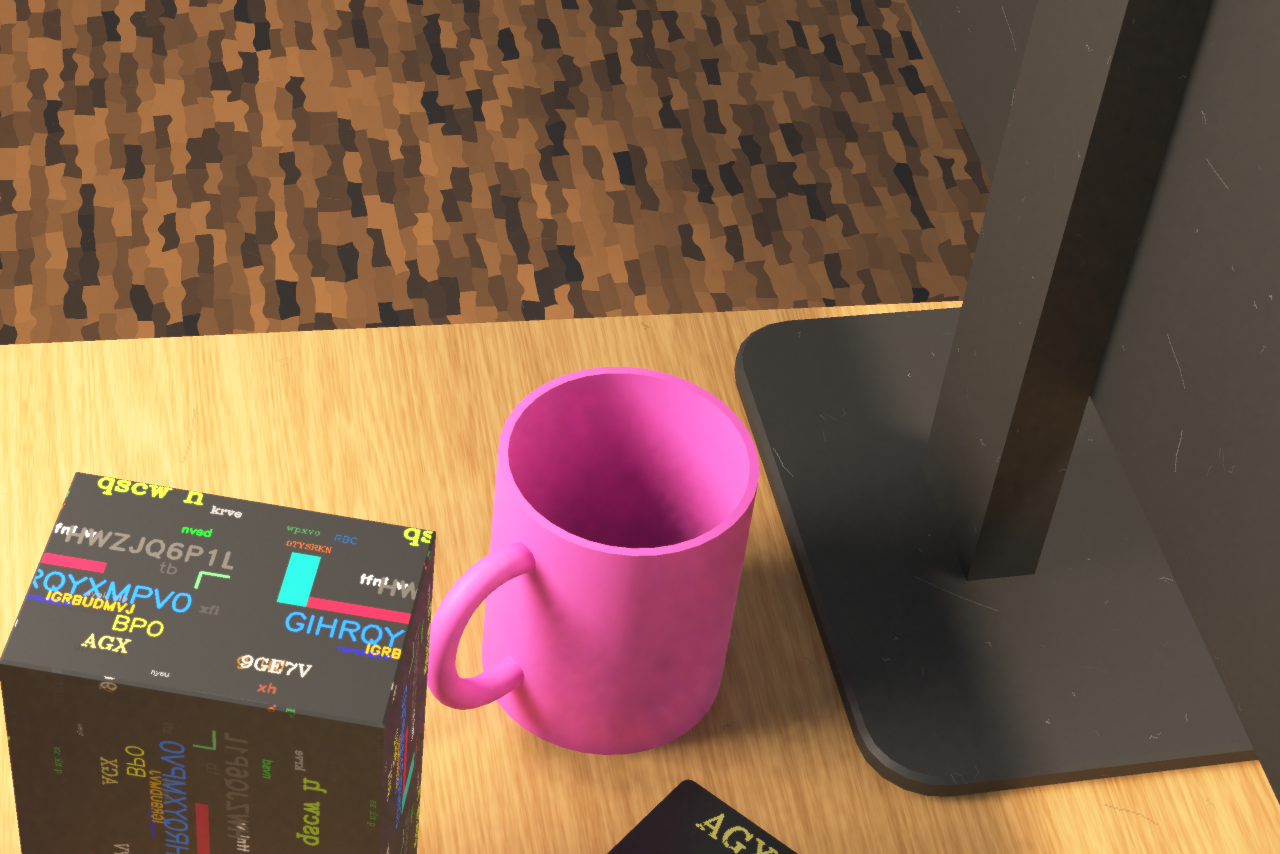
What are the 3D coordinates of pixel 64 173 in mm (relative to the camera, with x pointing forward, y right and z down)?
(2387, -526, -232)

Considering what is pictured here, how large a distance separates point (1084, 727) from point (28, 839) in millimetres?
355

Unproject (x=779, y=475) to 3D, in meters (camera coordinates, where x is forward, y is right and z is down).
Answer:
(0.929, 0.050, 0.017)

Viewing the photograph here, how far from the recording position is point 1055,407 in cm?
84.6

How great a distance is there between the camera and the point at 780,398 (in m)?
0.957

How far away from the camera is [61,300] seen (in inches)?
89.33

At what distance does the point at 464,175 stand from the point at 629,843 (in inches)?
65.58

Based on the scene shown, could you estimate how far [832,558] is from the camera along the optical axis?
2.963ft

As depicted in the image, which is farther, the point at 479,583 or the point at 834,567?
the point at 834,567

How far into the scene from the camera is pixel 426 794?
2.719ft

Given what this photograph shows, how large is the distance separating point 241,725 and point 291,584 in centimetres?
4.0

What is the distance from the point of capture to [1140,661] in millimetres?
884

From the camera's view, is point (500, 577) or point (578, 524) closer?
point (500, 577)

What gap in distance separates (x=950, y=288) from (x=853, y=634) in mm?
1540

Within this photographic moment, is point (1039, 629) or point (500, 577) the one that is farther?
point (1039, 629)

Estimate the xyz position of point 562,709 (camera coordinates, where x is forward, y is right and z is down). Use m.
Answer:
(0.834, -0.025, 0.090)

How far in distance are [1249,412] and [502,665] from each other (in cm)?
25.0

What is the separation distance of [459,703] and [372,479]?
0.433 feet

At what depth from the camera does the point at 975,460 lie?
34.75 inches

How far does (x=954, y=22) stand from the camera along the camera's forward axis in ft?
3.097

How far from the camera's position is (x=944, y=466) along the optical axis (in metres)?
0.914
